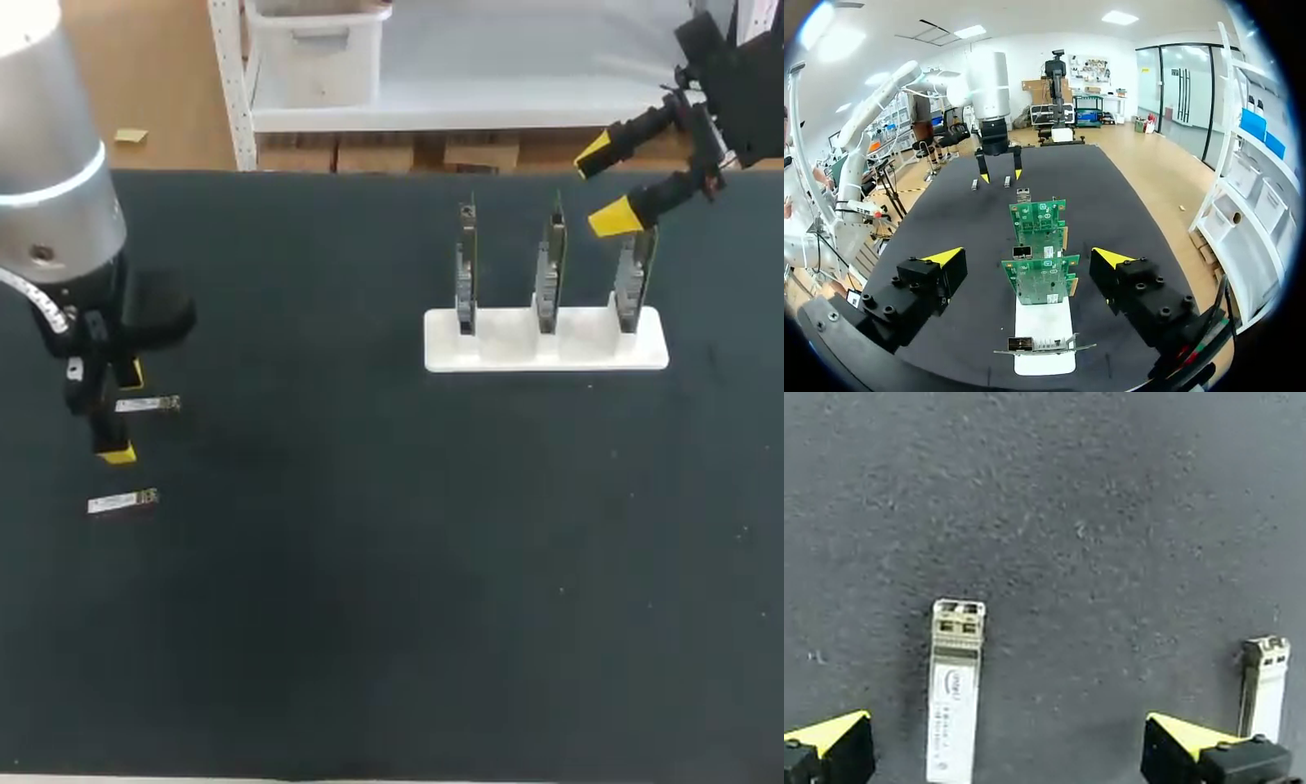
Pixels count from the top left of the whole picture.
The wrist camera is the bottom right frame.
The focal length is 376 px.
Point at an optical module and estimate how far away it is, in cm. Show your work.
Pixel: (955, 690)
Edges: (929, 690), (979, 695)
Apparent size = √((979 − 929)² + (695 − 690)²) = 50 px
Physical size ≈ 1.4 cm
Distance from the camera = focal length × physical size / apparent size = 376 × 1.4 / 50 = 10.5 cm
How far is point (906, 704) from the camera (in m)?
0.104
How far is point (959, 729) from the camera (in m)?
0.099
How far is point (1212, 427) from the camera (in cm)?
11.0
